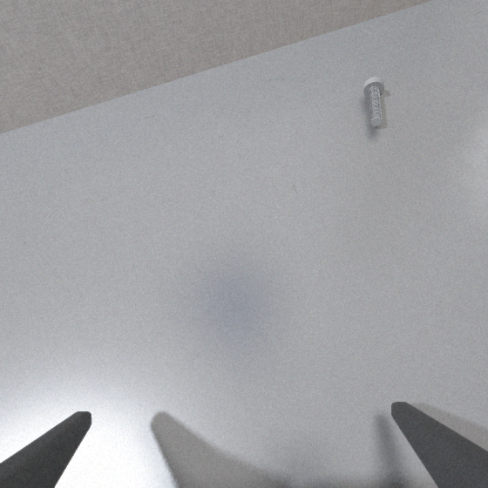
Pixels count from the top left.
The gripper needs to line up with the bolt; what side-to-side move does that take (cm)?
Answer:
right 7.6
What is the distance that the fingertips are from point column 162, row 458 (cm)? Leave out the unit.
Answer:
3.9
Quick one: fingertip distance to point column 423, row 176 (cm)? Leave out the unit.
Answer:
14.2
